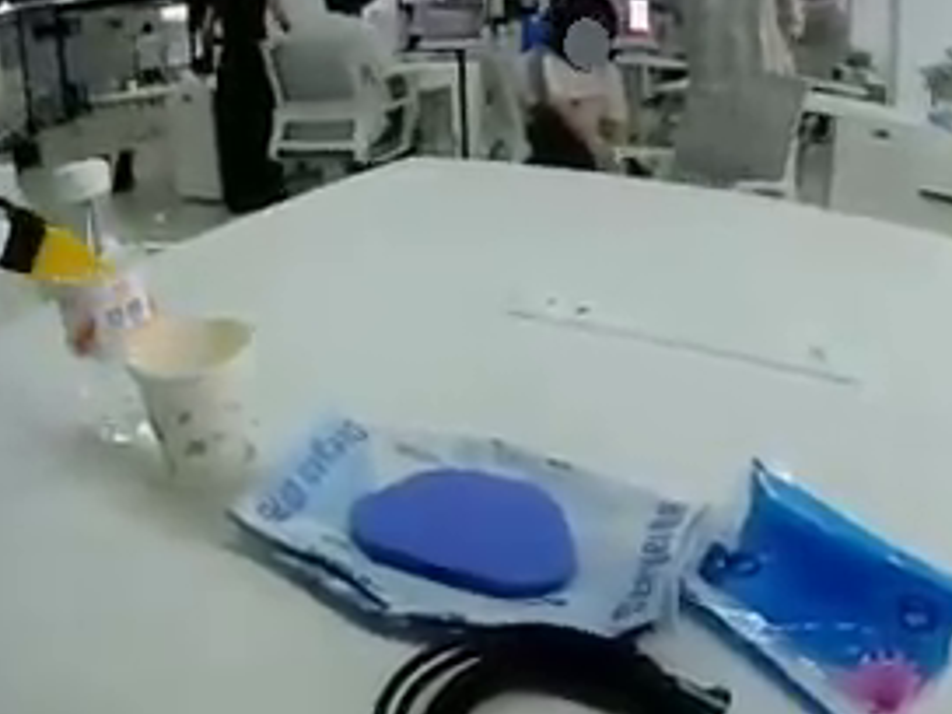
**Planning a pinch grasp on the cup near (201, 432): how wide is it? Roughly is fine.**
54 mm

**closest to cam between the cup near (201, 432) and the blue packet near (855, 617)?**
The blue packet

